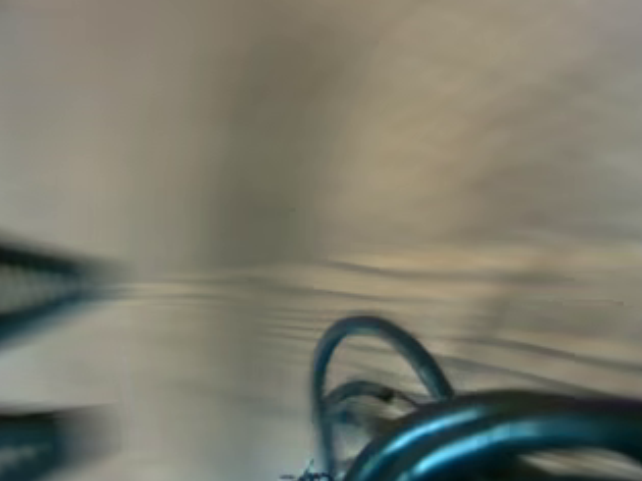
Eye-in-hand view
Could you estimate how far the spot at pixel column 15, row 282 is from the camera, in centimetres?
approx. 27.6 cm
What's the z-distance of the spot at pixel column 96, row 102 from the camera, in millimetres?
approx. 497 mm
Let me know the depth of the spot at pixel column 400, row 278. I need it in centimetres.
approx. 23.1 cm
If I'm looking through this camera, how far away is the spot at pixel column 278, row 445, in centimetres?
approx. 33.3 cm
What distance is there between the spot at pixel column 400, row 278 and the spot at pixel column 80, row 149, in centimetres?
approx. 40.1 cm
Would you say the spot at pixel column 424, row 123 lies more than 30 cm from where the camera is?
no
